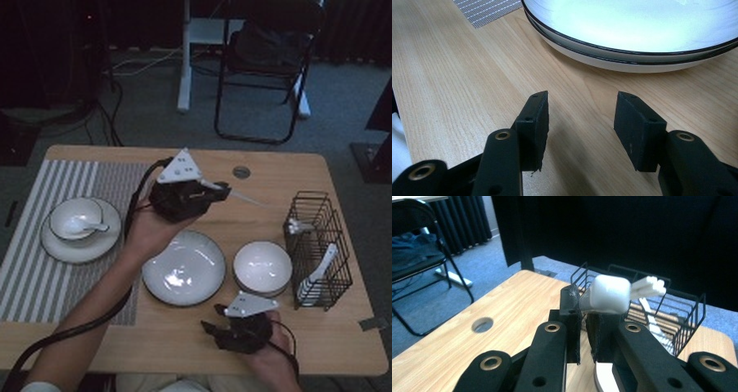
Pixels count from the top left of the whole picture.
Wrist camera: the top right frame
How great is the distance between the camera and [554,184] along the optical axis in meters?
0.098

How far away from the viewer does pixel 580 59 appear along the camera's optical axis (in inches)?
4.52

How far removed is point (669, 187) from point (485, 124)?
0.361ft

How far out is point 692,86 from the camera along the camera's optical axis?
0.126 metres

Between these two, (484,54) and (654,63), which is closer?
(654,63)

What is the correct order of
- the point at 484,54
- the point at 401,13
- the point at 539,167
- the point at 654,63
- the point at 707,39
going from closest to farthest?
the point at 539,167 → the point at 654,63 → the point at 707,39 → the point at 484,54 → the point at 401,13

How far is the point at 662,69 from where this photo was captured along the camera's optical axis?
4.11 inches

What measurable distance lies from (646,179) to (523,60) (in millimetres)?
124

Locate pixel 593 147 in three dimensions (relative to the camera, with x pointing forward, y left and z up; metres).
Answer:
(0.107, -0.018, -0.030)

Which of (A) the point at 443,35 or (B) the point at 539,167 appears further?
(A) the point at 443,35

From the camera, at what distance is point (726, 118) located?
11.1 cm

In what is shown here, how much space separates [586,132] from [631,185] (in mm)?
38

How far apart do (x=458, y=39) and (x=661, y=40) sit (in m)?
0.187

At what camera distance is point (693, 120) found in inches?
4.41

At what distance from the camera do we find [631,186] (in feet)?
0.308

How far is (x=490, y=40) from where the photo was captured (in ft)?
0.563

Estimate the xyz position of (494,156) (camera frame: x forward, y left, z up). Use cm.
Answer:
(5.7, 2.3, -1.9)

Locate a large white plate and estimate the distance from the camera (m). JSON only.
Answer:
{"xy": [637, 24], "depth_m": 0.153}
